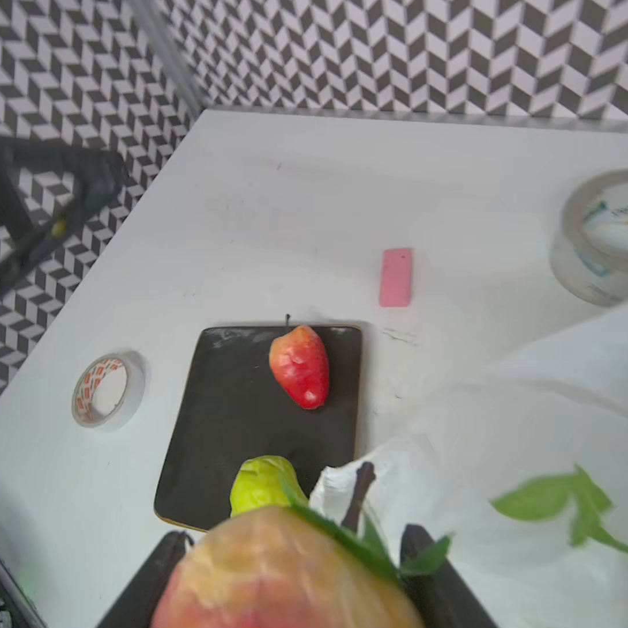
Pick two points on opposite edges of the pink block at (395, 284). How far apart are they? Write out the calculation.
Real size: about 6.6 cm
Edge pixels: (394, 306), (398, 248)
Size in pixels = sqrt((398 - 394)^2 + (306 - 248)^2) = 58 px
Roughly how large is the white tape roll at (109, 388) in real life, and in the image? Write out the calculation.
Real size: about 9.1 cm
Edge pixels: (100, 430), (115, 353)
Size in pixels = sqrt((115 - 100)^2 + (430 - 353)^2) = 78 px
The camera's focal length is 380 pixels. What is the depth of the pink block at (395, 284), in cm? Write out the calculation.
Depth = focal length * real size / size in pixels = 380 * 6.6 / 58 = 43.2 cm
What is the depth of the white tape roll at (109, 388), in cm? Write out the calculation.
Depth = focal length * real size / size in pixels = 380 * 9.1 / 78 = 44.3 cm
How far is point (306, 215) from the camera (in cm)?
49.9
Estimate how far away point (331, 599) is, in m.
0.065
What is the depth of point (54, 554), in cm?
41.7
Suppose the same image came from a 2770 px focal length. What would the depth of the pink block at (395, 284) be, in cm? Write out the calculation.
Depth = focal length * real size / size in pixels = 2770 * 6.6 / 58 = 315.2 cm
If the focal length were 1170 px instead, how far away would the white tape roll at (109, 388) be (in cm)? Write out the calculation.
Depth = focal length * real size / size in pixels = 1170 * 9.1 / 78 = 136.5 cm
